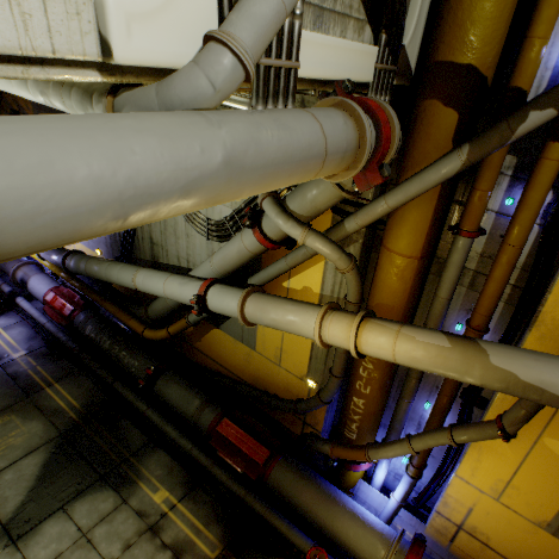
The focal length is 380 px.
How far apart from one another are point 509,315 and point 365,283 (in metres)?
2.18

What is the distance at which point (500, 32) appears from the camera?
3652 millimetres

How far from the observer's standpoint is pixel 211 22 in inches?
85.1

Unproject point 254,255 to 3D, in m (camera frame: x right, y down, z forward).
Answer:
(-0.38, -0.38, 6.18)

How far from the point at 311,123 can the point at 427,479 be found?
695 cm

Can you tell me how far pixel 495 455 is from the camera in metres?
5.29

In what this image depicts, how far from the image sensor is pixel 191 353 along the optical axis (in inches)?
389

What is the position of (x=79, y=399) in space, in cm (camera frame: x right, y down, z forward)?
(-460, 280, 917)

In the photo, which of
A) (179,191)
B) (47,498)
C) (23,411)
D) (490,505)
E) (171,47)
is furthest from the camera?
(23,411)

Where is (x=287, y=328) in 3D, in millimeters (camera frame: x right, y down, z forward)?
(136, 692, 5375)

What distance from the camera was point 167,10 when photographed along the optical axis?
77.1 inches

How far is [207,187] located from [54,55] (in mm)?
833

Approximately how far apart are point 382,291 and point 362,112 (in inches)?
115

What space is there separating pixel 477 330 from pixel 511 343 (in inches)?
25.6

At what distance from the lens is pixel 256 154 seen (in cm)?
213

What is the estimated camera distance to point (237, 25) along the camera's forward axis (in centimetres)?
204

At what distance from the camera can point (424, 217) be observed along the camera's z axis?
15.0 feet

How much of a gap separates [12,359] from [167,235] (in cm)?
542

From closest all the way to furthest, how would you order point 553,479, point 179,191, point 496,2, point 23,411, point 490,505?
point 179,191 → point 496,2 → point 553,479 → point 490,505 → point 23,411

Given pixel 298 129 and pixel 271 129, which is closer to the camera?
pixel 271 129

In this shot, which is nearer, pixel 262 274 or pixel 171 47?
pixel 171 47

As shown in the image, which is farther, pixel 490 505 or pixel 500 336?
pixel 490 505

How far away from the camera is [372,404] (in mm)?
6246
